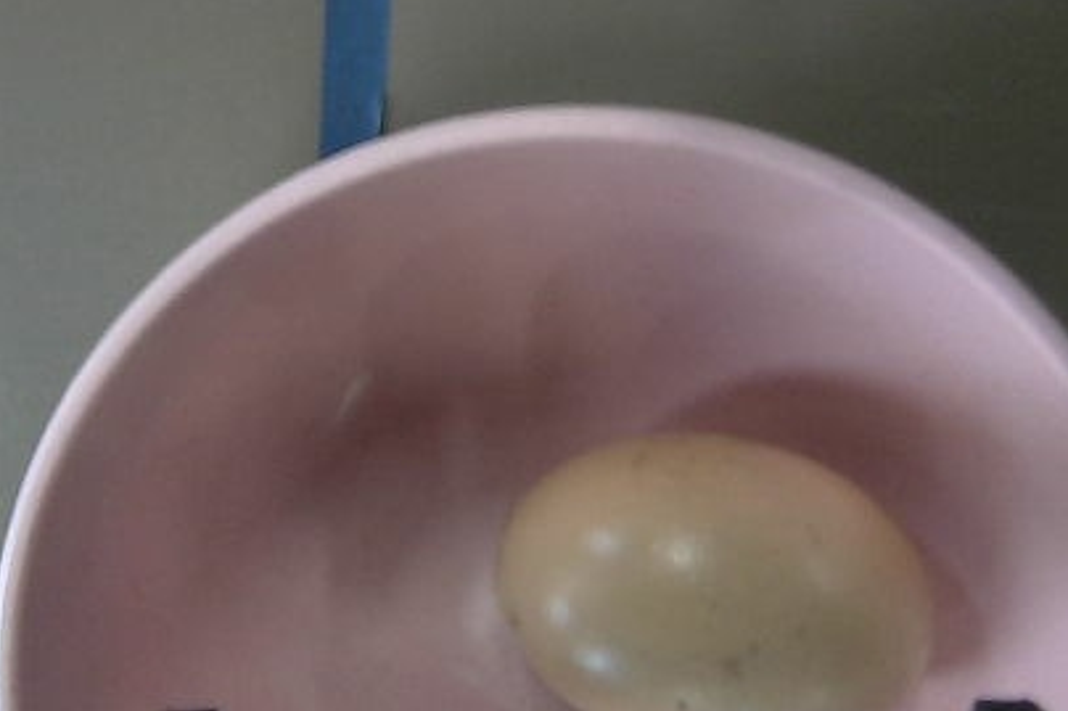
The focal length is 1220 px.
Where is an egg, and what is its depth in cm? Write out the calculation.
Position in the image: (709, 593)
Edge pixels: (500, 597), (929, 597)
Apparent size = 929 - 500 = 429 px
True size ~ 5.6 cm
Depth = focal length * true size / apparent size = 1220 * 5.6 / 429 = 15.9 cm
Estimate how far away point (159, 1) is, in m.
0.19
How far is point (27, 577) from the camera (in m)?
0.14
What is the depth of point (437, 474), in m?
0.19
